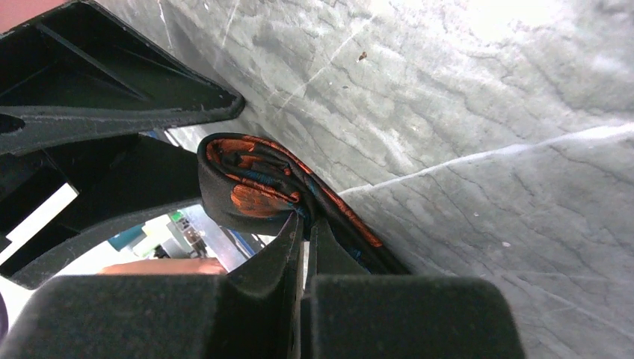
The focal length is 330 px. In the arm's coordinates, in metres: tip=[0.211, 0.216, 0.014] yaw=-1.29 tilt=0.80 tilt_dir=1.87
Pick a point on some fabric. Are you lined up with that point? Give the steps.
Fabric: at (258, 183)
Spot straight below the gripper: (322, 208)
Error right in the image ≈ -0.017 m
Error up in the image ≈ 0.021 m
Image right, in the arm's axes = (cos(yaw), sin(yaw)) = (cos(-1.29), sin(-1.29)) = (0.277, -0.961)
Image up, in the arm's axes = (-sin(yaw), cos(yaw)) = (0.961, 0.277)
Move = error right × image right + error up × image up = -0.017 × (0.277, -0.961) + 0.021 × (0.961, 0.277) = (0.015, 0.022) m
Goal = tip + move = (0.211, 0.216) + (0.015, 0.022) = (0.226, 0.238) m
Distance to move = √(0.015² + 0.022²) = 0.027 m
Lined up (within 0.02 m)? 0.027 ≥ 0.02, so no
